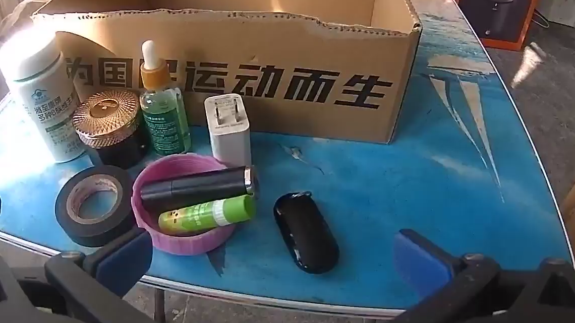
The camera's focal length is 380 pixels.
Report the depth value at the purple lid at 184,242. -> Roughly 22.6 cm from the viewpoint.
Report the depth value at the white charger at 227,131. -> It's about 25.8 cm away.
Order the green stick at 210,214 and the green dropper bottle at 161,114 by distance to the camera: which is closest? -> the green stick
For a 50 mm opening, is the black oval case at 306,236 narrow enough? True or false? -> true
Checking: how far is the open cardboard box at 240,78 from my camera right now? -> About 28.4 cm from the camera.
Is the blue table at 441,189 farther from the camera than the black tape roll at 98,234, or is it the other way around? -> The blue table, I'd say.
